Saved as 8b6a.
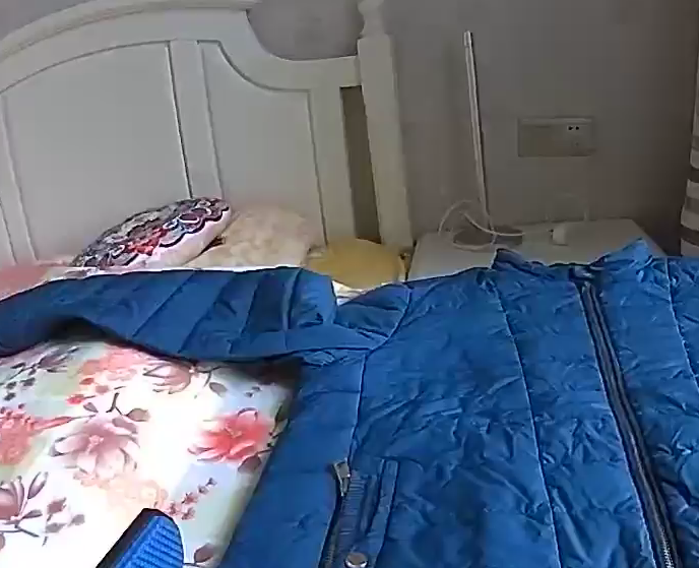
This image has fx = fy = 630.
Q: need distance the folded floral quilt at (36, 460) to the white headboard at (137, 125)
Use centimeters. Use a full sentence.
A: From the folded floral quilt at (36, 460) to the white headboard at (137, 125) it is 119.8 centimetres.
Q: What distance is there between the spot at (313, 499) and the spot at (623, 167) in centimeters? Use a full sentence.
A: distance from the spot at (313, 499) to the spot at (623, 167) is roughly 124.7 centimetres
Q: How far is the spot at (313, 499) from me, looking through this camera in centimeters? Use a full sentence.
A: The distance between the lens and the spot at (313, 499) is 40.4 centimetres.
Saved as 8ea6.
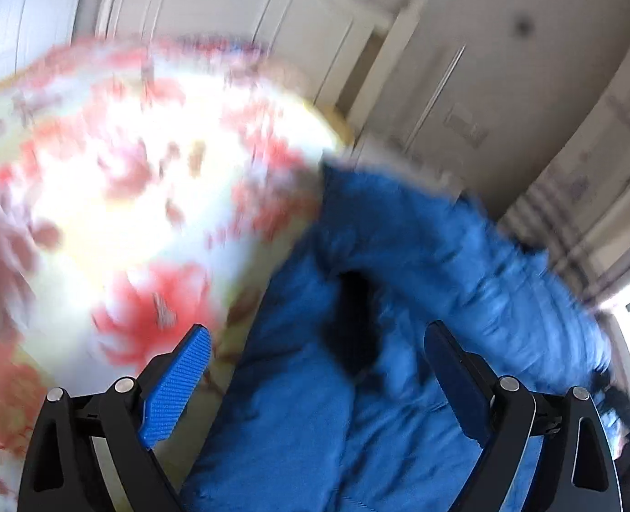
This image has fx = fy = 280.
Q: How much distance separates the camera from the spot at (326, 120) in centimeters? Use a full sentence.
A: The picture puts the spot at (326, 120) at a depth of 82.7 centimetres.
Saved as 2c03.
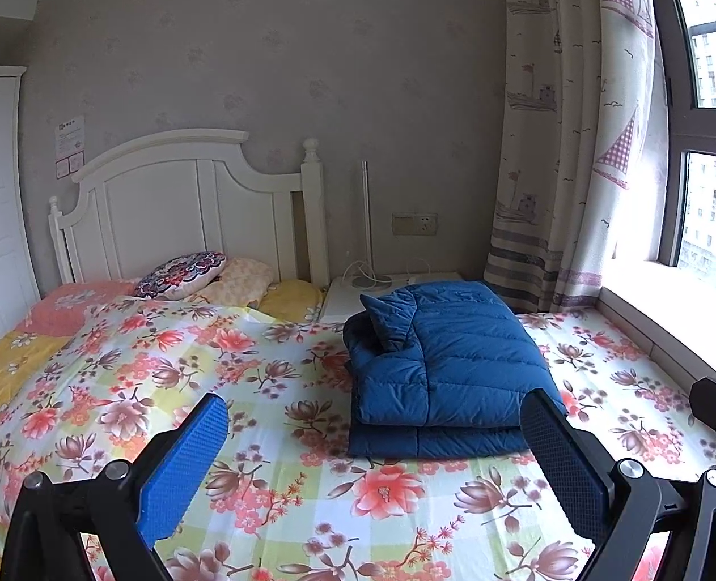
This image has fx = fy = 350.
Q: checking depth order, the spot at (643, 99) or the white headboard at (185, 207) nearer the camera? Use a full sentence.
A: Checking the spot at (643, 99) against the white headboard at (185, 207), the one with less depth is the spot at (643, 99).
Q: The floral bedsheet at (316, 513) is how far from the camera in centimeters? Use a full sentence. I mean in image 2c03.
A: From where the picture was taken, the floral bedsheet at (316, 513) is about 31.9 centimetres away.
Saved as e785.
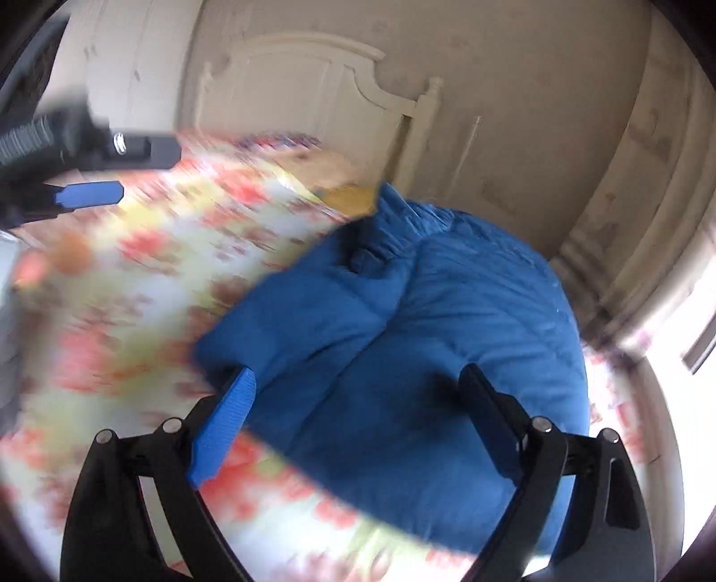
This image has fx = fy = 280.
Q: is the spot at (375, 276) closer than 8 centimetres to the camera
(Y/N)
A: N
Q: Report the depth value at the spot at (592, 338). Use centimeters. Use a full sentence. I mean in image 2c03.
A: From where the picture was taken, the spot at (592, 338) is about 60.1 centimetres away.
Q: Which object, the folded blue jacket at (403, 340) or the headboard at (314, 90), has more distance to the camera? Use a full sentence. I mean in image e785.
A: Of the folded blue jacket at (403, 340) and the headboard at (314, 90), the one with the larger depth is the headboard.
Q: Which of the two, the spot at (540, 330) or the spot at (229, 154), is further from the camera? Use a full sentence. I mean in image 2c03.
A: Of the pair the spot at (540, 330) and the spot at (229, 154), the one farther out is the spot at (229, 154).
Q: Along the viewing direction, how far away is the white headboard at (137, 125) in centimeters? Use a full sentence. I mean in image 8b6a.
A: The picture puts the white headboard at (137, 125) at a depth of 148.6 centimetres.
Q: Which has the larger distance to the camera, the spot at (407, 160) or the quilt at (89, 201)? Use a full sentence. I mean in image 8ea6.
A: Measured from the camera, the farther of the spot at (407, 160) and the quilt at (89, 201) is the spot at (407, 160).
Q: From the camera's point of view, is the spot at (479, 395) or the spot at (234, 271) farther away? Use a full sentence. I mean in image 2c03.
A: Measured from the camera, the farther of the spot at (234, 271) and the spot at (479, 395) is the spot at (234, 271).
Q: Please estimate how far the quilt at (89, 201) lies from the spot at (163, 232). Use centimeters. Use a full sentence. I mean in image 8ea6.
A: Taking depth into account, the quilt at (89, 201) and the spot at (163, 232) are 5.6 centimetres apart.
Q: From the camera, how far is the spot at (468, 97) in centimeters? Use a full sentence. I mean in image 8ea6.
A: The range from the camera to the spot at (468, 97) is 80.0 centimetres.
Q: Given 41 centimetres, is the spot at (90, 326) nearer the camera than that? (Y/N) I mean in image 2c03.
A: N
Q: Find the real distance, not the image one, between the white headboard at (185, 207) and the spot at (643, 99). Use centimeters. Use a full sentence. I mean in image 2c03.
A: The Euclidean distance from the white headboard at (185, 207) to the spot at (643, 99) measures 160.5 centimetres.
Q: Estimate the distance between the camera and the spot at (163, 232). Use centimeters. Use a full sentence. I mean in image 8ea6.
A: The distance from the camera to the spot at (163, 232) is 16.6 centimetres.
